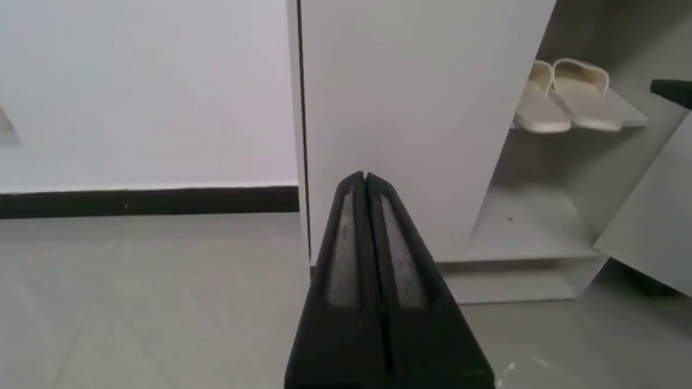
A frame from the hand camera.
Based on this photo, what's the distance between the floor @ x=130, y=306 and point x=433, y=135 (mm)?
463 mm

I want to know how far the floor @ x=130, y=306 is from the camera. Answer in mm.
528 mm

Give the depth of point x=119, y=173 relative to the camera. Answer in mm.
586 mm

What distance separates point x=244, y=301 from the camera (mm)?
541 mm

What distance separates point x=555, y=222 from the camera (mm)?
510 mm

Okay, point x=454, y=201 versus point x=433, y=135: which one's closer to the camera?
point x=433, y=135

